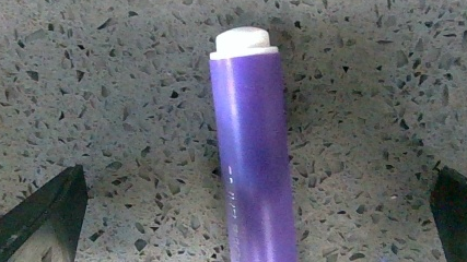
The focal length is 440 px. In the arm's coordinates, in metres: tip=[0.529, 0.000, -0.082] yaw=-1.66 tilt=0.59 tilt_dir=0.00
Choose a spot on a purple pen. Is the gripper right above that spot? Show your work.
Purple pen: pixel (246, 70)
Going straight down, the gripper lands at: (254, 185)
Gap right in the picture ≈ -0.003 m
Gap up in the picture ≈ 0.025 m
Picture right, in the arm's axes = (cos(yaw), sin(yaw)) = (cos(-1.66), sin(-1.66)) = (-0.089, -0.996)
Picture up, in the arm's axes = (-sin(yaw), cos(yaw)) = (0.996, -0.089)
Move = gap right * picture right + gap up * picture up = -0.003 * (-0.089, -0.996) + 0.025 * (0.996, -0.089) = (0.025, 0.001) m
Target = tip + move = (0.529, 0.000) + (0.025, 0.001) = (0.554, 0.001) m
Distance to move = sqrt(0.025^2 + 0.001^2) = 0.025 m
Lined up (within 0.02 m)? 0.025 >= 0.02, so no
